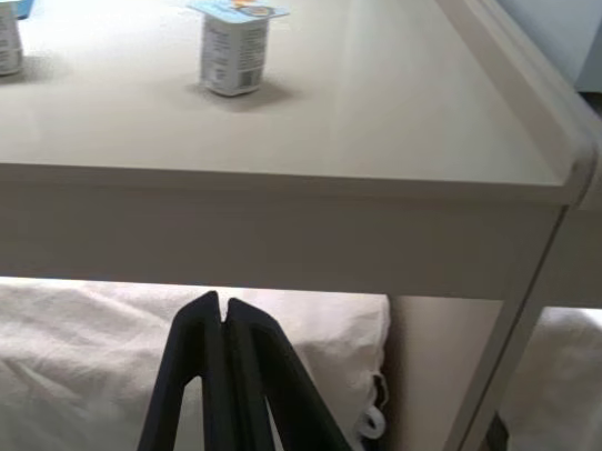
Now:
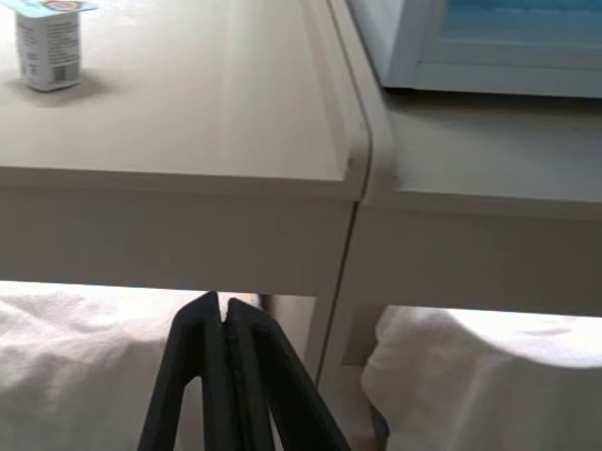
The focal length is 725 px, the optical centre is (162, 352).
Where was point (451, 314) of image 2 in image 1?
[588, 315]
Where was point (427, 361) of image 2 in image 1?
[557, 363]
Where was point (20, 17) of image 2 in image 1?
[214, 22]
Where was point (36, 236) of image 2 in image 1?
[239, 241]
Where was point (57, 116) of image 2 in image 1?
[245, 120]
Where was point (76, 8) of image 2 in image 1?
[269, 13]
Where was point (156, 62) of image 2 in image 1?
[326, 67]
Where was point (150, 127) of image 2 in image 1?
[350, 132]
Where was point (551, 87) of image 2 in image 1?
out of view
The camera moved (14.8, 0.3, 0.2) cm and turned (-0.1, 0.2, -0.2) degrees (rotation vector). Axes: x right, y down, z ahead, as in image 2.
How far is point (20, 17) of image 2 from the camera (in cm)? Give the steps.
Same point in image 1: (214, 22)
Lens distortion: small
Without the rotation = (214, 22) rotated by (0.1, -0.2, 0.2) degrees = (213, 21)
Parallax in x = 213 − 20 = 193 px
Pixels from centre = 213 − 162 = 51 px
Depth = (focal length × move right − pixels from centre × move ahead) / parallax = (725 × 14.8 − 51 × 0.2) / 193 = (10730 − 10.2) / 193 = 10719.8 / 193 = 55.5 cm
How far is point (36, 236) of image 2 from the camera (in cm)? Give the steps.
Same point in image 1: (239, 241)
Lens distortion: small
Without the rotation = (239, 241) rotated by (0.1, -0.2, 0.2) degrees = (237, 240)
Parallax in x = 237 − 36 = 201 px
Pixels from centre = 237 − 162 = 75 px
Depth = (focal length × move right − pixels from centre × move ahead) / parallax = (725 × 14.8 − 75 × 0.2) / 201 = (10730 − 15) / 201 = 10715 / 201 = 53.3 cm
